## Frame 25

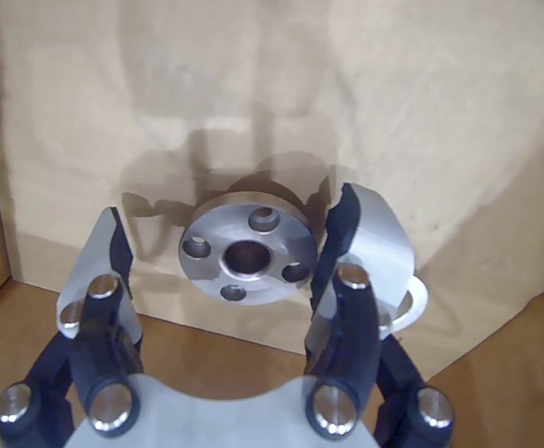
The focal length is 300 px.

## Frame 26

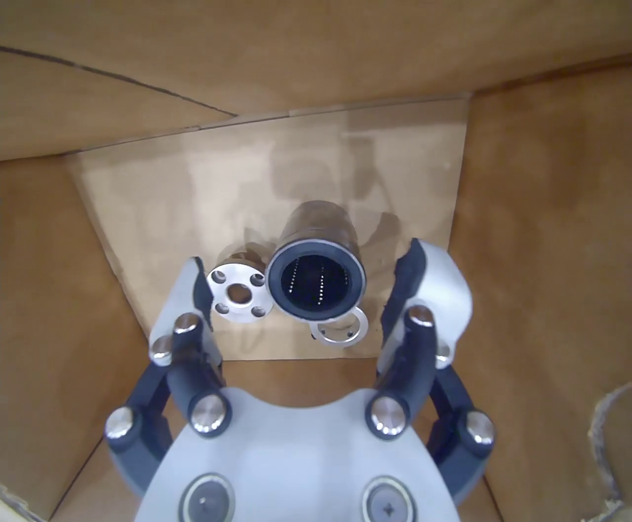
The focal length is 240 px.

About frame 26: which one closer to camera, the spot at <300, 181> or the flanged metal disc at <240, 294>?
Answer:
spot at <300, 181>
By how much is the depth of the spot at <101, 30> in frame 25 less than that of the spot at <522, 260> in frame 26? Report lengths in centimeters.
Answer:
2.1
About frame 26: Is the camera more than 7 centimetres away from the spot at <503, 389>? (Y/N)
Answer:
Y
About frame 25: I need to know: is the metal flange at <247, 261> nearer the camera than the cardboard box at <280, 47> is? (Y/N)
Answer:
N
